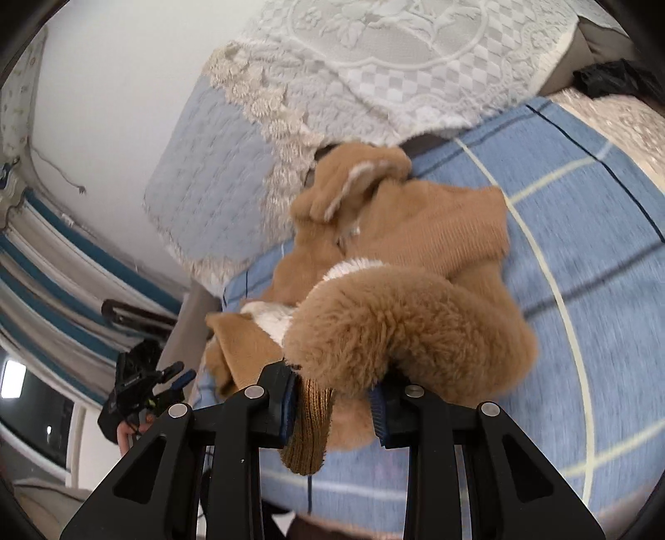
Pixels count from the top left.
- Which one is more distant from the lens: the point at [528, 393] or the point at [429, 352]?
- the point at [528, 393]
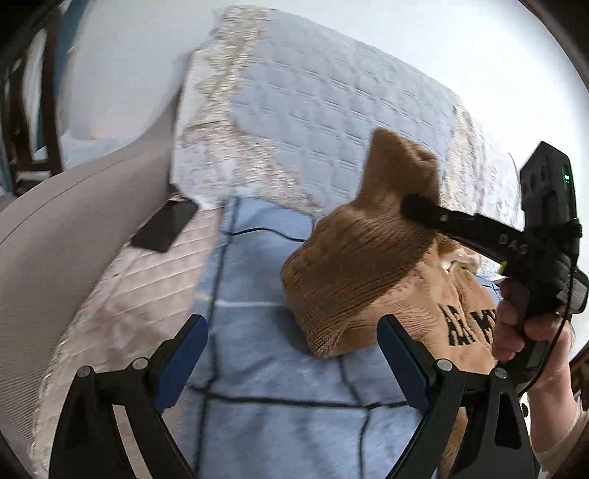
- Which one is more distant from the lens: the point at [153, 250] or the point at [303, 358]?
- the point at [153, 250]
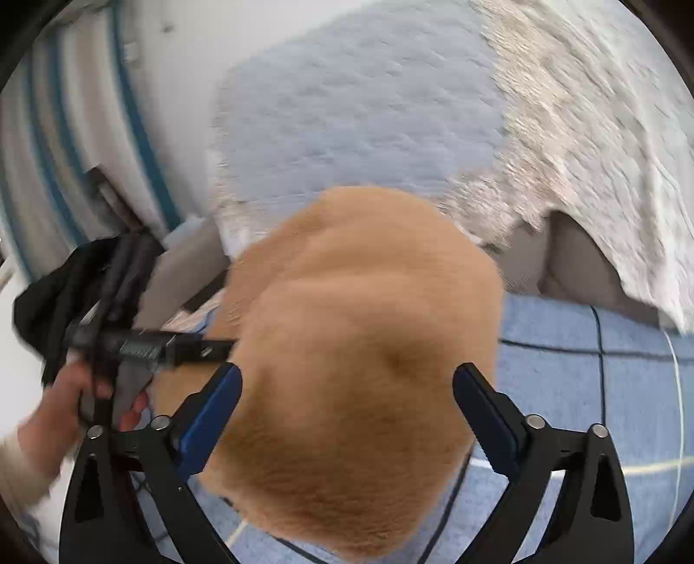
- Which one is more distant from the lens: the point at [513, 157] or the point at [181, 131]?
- the point at [181, 131]
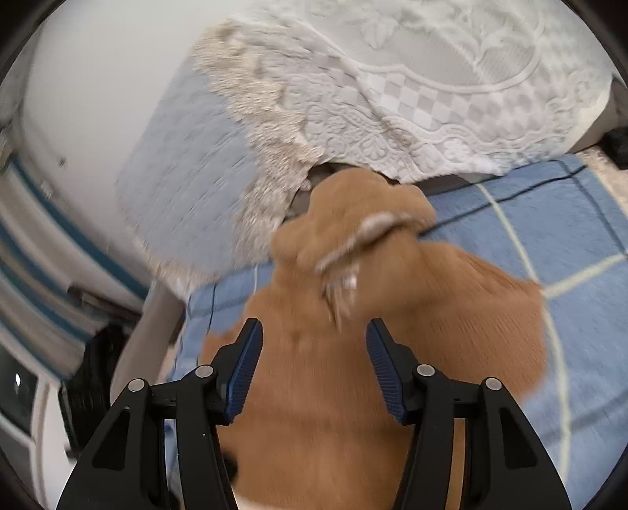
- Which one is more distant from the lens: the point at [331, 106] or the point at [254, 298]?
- the point at [254, 298]
